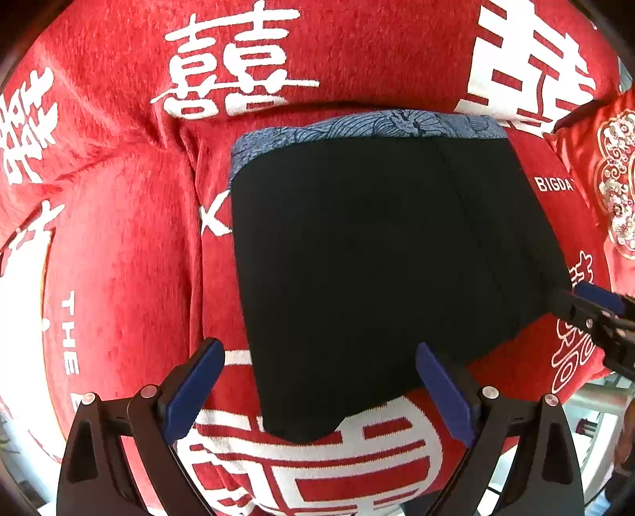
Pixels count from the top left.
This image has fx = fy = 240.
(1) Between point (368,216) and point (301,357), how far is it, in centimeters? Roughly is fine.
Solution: 9
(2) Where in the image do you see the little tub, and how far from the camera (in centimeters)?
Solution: not in the image
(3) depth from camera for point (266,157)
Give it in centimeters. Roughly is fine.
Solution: 14
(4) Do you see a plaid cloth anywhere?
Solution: no
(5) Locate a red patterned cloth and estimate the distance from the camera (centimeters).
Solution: (118,258), 21 cm
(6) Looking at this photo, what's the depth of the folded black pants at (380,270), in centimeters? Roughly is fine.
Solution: 13
